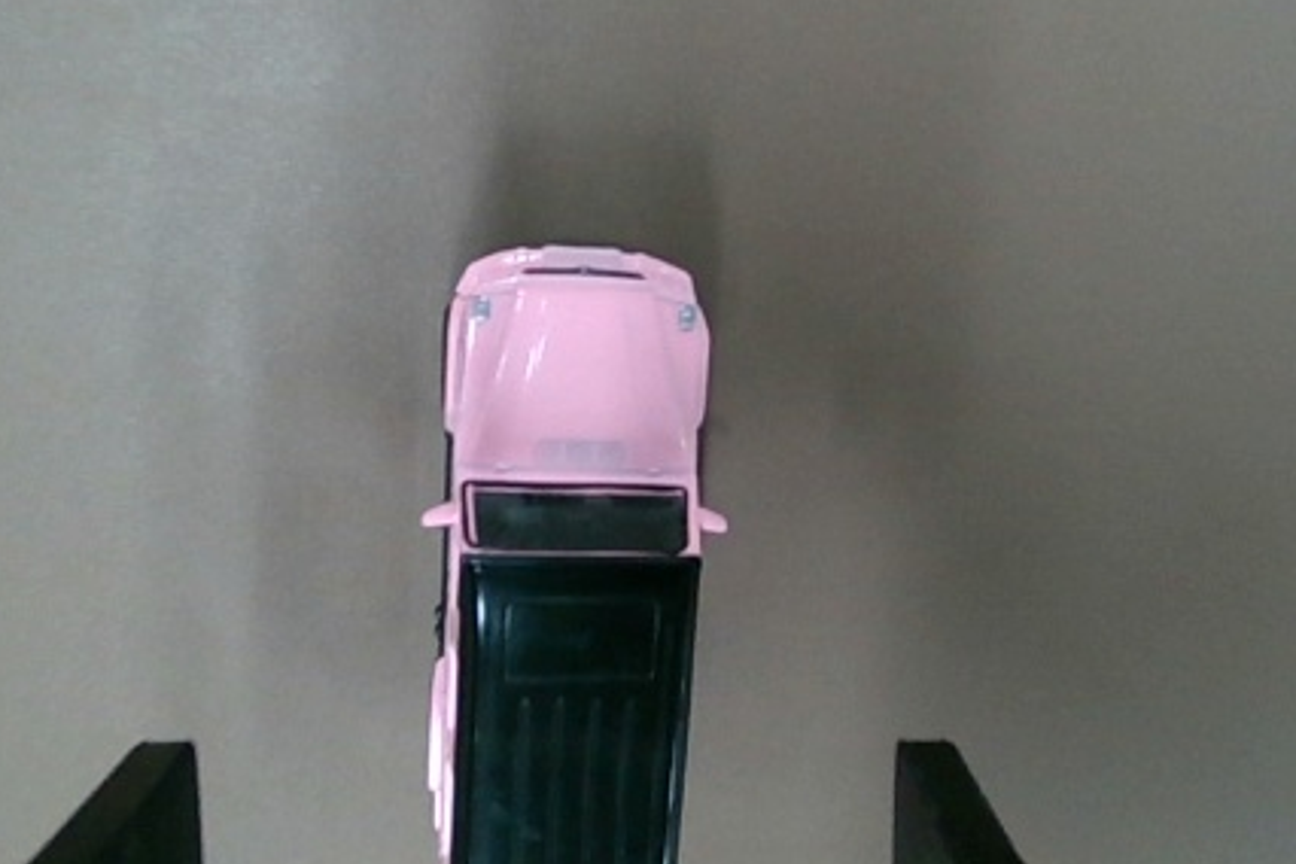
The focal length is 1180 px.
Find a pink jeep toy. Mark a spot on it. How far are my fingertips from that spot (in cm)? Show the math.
Where the fingertips would meet: pixel (550, 763), depth ≈ 16.4 cm
Pink jeep toy: pixel (576, 518), depth ≈ 21.4 cm
Forward = object depth − fingertip depth = 21.4 − 16.4 = 5.0 cm
Right of the fingertips ≈ 0.2 cm
Down from the fingertips ≈ -2.6 cm
Total distance = √(forward² + right² + down²) = √(5.0² + 0.2² + (-2.6)²) = 5.6 cm
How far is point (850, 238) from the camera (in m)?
0.26
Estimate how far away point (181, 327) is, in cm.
24.1
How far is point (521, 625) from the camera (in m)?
0.21
